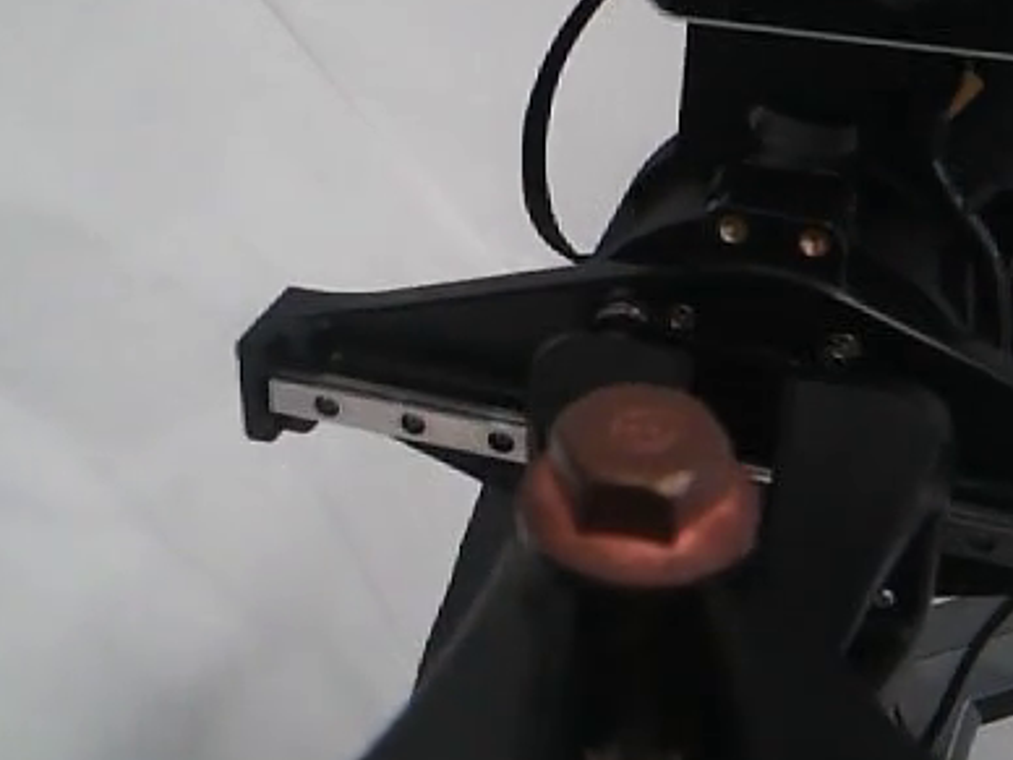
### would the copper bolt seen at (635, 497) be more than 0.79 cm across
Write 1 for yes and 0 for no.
1

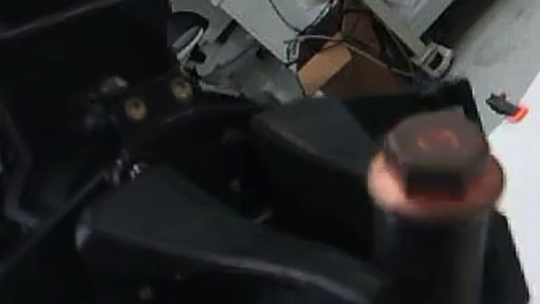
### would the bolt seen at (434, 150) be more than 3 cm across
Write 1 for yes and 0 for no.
0

